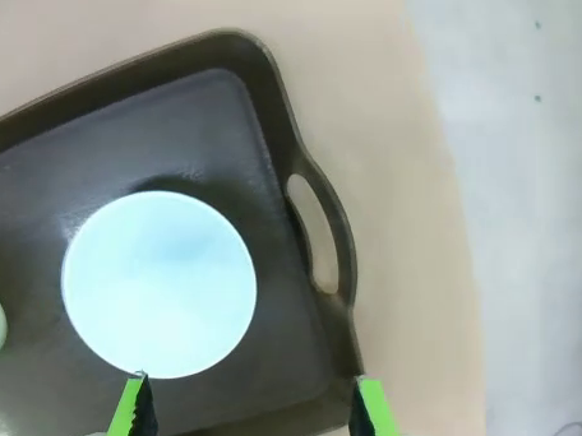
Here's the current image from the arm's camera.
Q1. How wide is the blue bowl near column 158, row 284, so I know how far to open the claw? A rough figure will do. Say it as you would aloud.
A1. Twelve centimetres

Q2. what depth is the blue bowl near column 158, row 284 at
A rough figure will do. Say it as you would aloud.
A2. Twenty-seven centimetres

